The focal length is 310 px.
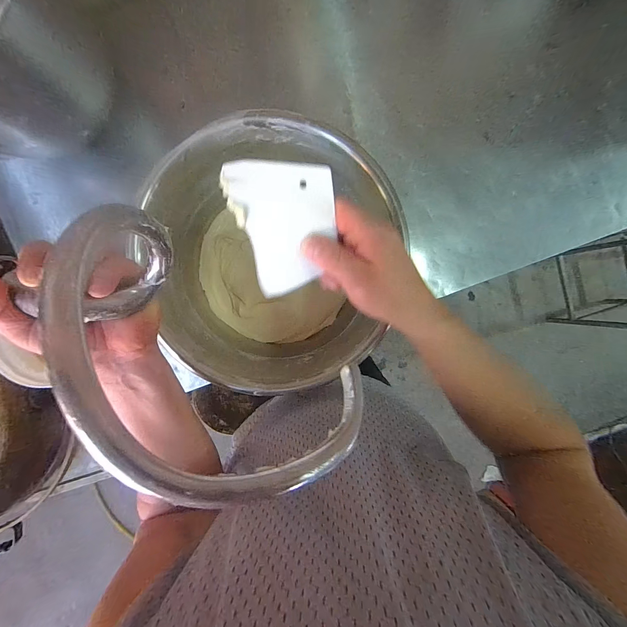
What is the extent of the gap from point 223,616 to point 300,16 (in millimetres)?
1204

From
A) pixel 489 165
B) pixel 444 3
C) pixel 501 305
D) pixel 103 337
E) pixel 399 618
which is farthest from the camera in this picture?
pixel 501 305

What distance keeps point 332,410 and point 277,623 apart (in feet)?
0.695

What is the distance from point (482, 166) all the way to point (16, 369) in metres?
1.013

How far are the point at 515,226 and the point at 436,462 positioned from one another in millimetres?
651

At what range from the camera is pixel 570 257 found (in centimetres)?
153.3

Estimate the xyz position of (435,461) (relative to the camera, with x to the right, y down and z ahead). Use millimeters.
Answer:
(128, 155, 321)

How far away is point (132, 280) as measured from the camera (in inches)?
10.07

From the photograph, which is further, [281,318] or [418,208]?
[418,208]

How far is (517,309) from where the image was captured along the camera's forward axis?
1.778 meters

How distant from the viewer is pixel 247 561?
228 millimetres

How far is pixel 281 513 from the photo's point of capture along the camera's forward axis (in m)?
0.265

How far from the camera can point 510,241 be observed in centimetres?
73.2

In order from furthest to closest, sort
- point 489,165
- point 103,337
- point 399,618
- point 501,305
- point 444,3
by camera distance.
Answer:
point 501,305 > point 444,3 > point 489,165 > point 103,337 > point 399,618

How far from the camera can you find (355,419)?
0.533 feet

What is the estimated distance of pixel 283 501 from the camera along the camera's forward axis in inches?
10.99

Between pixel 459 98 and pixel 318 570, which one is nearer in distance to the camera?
pixel 318 570

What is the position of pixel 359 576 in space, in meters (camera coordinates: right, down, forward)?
(0.031, 0.179, 0.209)

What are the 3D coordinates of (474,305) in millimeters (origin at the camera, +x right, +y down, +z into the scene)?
(913, -44, 1742)

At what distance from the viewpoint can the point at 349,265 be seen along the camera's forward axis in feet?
0.828

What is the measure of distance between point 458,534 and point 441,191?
672 millimetres

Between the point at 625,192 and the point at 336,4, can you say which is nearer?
the point at 625,192

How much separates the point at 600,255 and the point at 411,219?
1.794 m
